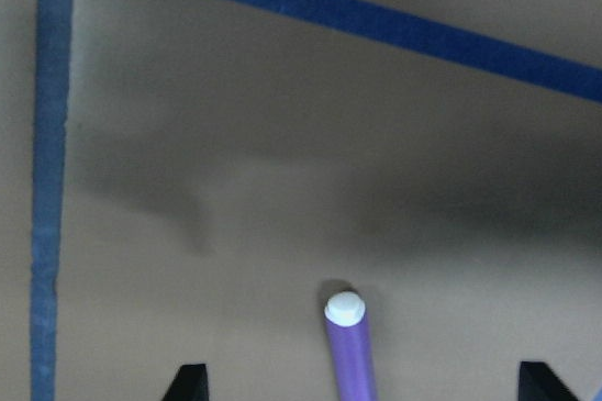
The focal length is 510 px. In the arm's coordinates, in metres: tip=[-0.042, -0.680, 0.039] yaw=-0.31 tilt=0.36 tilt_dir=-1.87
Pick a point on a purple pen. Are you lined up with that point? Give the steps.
Purple pen: pixel (346, 319)
Going straight down, the gripper lands at: (358, 303)
Gap right in the picture ≈ -0.004 m
Gap up in the picture ≈ -0.003 m
Picture right, in the arm's axes = (cos(yaw), sin(yaw)) = (cos(-0.31), sin(-0.31)) = (0.952, -0.305)
Picture up, in the arm's axes = (-sin(yaw), cos(yaw)) = (0.305, 0.952)
Move = gap right × picture right + gap up × picture up = -0.004 × (0.952, -0.305) + (-0.003) × (0.305, 0.952) = (-0.005, -0.002) m
New position = tip + move = (-0.042, -0.680) + (-0.005, -0.002) = (-0.047, -0.682) m
Distance to move = √((-0.005)² + (-0.002)²) = 0.005 m
Lined up (within 0.02 m)? 0.005 < 0.02, so yes
